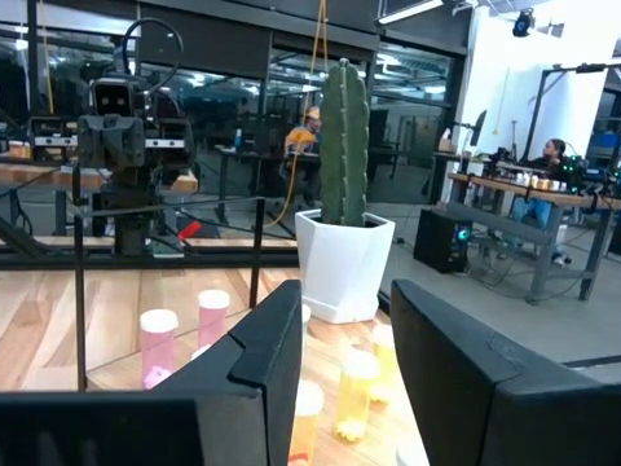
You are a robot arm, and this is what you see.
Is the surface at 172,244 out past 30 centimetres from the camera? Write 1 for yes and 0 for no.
1
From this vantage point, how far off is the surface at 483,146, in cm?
Depth: 458.0 centimetres.
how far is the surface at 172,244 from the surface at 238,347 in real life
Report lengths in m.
approx 0.707 metres
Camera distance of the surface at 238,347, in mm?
Its depth is about 70 millimetres.
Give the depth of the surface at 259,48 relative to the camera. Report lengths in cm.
Looks like 425.7 centimetres.
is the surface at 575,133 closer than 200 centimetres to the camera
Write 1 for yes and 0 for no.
0
